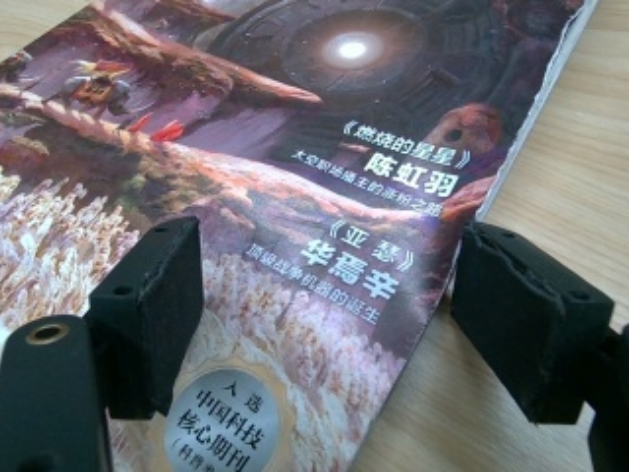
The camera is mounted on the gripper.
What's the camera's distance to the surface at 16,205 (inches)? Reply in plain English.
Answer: Looking through the camera, the surface at 16,205 is about 5 in away.
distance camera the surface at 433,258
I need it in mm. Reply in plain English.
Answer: In this image, the depth of the surface at 433,258 is roughly 94 mm.
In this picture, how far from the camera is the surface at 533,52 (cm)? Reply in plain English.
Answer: From the lens, the surface at 533,52 is about 13 cm away.
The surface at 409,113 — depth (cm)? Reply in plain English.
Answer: The surface at 409,113 appears at a camera distance of 12 cm.
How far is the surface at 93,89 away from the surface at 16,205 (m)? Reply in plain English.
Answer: distance from the surface at 93,89 to the surface at 16,205 is roughly 0.06 m
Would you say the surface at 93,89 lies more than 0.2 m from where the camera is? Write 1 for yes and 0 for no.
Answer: 0
